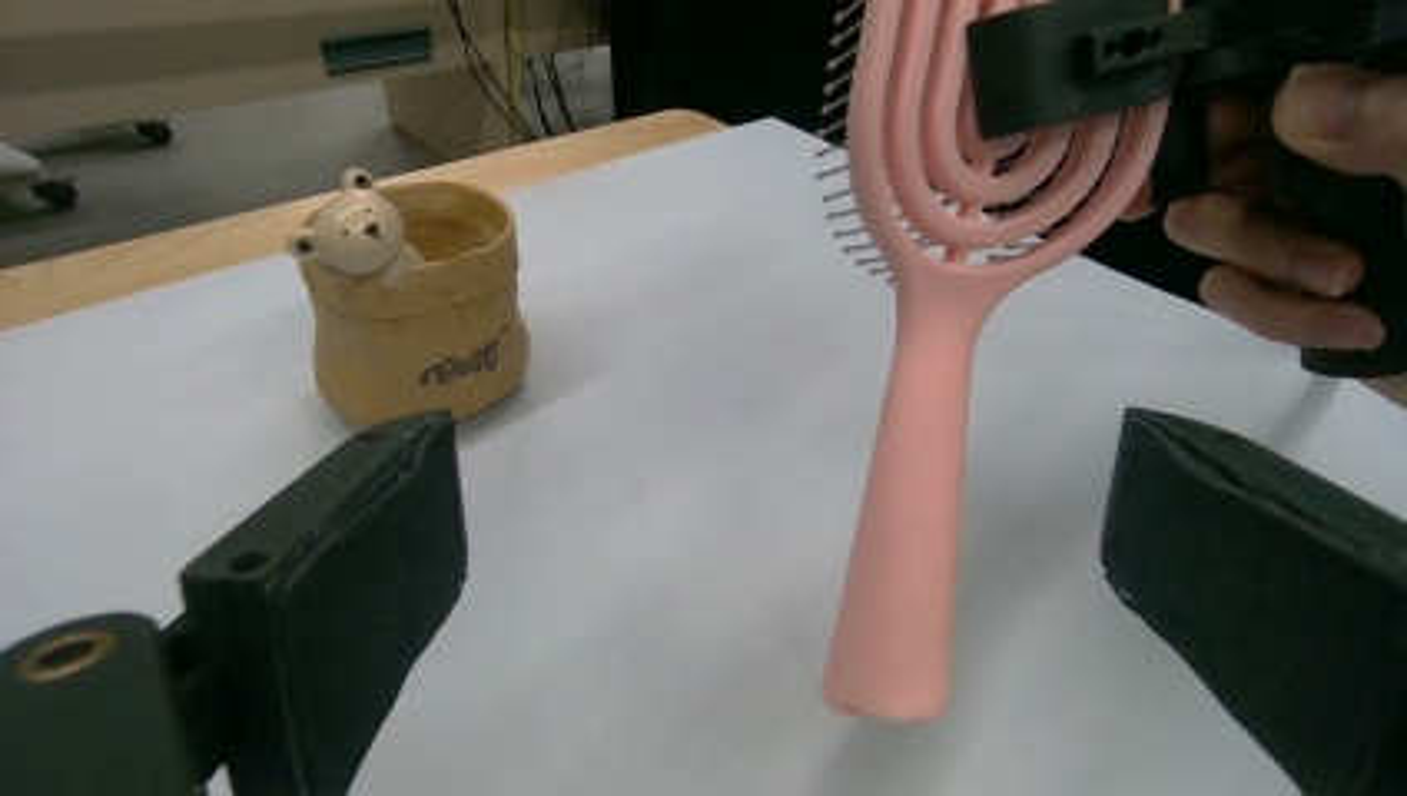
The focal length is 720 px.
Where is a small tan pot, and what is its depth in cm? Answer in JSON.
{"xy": [423, 339], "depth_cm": 26.0}
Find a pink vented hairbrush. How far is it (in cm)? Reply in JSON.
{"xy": [980, 207], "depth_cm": 15.7}
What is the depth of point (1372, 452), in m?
0.351
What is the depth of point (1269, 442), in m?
0.348
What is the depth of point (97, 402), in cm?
28.7
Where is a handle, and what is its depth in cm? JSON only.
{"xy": [1345, 207], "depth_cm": 18.2}
